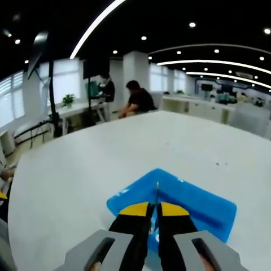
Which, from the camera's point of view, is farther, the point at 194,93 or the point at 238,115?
the point at 194,93

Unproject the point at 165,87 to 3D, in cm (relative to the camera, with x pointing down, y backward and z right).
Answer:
(-226.7, -509.4, 133.2)

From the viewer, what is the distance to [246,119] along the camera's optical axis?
0.875 meters

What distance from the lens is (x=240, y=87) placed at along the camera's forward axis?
3116mm

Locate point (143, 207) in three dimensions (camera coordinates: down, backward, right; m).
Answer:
(0.060, -0.085, 0.005)

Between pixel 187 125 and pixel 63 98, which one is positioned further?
pixel 63 98

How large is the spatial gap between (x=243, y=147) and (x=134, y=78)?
385.7 cm

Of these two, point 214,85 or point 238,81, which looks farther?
point 214,85

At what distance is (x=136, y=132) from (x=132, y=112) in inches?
58.39

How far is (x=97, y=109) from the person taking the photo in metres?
2.117

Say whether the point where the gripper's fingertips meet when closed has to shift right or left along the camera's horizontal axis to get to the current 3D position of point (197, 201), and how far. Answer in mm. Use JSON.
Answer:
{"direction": "right", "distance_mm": 82}

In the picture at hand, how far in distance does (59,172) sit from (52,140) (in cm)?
34.9

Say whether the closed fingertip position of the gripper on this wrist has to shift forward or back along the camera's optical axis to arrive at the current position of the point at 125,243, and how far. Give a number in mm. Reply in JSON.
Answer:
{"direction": "back", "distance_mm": 76}

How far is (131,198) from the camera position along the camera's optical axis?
0.186 metres

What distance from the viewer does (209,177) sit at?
9.77 inches

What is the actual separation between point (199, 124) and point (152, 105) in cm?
154.8

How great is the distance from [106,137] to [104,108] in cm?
183.4

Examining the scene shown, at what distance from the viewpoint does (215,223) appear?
130mm

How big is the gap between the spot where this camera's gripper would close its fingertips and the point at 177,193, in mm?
98

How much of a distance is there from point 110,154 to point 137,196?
0.226 metres

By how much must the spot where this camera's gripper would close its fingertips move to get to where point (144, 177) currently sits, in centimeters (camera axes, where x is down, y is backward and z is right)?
(0.6, -8.7, -0.7)

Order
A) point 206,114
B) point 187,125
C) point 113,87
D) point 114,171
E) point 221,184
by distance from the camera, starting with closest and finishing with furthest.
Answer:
1. point 221,184
2. point 114,171
3. point 187,125
4. point 206,114
5. point 113,87

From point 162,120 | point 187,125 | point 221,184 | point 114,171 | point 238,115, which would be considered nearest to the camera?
point 221,184

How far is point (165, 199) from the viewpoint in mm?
206

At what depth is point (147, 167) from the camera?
1.044 feet

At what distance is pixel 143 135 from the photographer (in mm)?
542

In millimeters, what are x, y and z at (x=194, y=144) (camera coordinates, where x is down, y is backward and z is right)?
(35, -427, 228)
